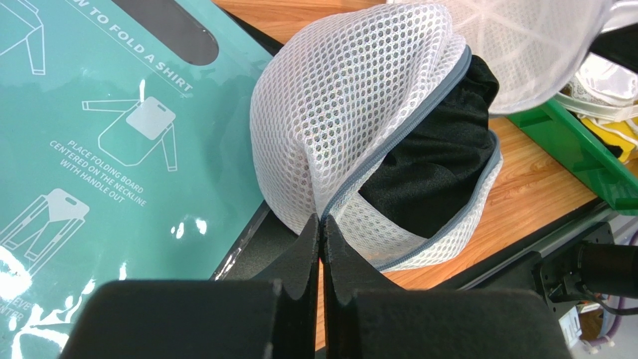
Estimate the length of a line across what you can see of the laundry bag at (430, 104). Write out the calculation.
Real size: about 12.3 cm
Endpoints: (306, 26), (498, 147)
Size in pixels = sqrt((498 - 306)^2 + (147 - 26)^2) = 227 px
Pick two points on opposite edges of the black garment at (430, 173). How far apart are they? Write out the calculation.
Real size: about 7.9 cm
Endpoints: (391, 220), (487, 109)
Size in pixels = sqrt((487 - 391)^2 + (220 - 109)^2) = 147 px
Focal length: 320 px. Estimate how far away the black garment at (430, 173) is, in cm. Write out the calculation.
Depth = focal length * real size / size in pixels = 320 * 7.9 / 147 = 17.2 cm
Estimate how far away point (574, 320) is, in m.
0.422
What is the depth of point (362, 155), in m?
0.148
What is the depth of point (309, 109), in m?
0.154
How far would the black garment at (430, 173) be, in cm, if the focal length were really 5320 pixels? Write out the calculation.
Depth = focal length * real size / size in pixels = 5320 * 7.9 / 147 = 285.9 cm
